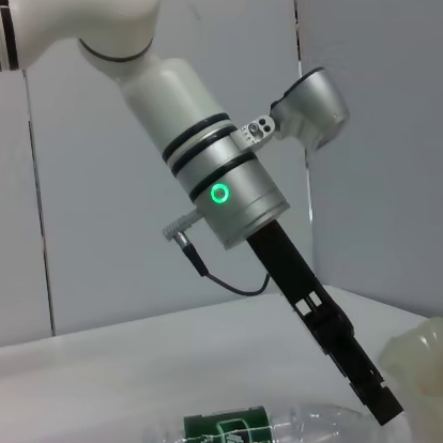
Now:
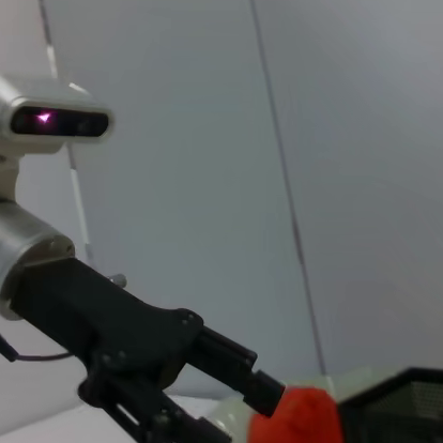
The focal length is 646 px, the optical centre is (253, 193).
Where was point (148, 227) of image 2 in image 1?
[369, 135]
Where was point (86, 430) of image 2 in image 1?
[291, 316]
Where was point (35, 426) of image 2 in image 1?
[247, 302]
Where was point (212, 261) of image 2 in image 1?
[432, 179]
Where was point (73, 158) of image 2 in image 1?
[303, 58]
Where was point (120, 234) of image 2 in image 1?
[340, 139]
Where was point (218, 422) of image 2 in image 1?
[422, 339]
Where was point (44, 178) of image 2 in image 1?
[274, 75]
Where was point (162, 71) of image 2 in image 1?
out of view
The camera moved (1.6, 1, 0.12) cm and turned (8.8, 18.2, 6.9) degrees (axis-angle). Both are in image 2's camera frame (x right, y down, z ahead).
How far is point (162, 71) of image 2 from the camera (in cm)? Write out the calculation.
Match in image 1: out of view, so can't triangulate
Depth by eye ≈ 82.7 cm
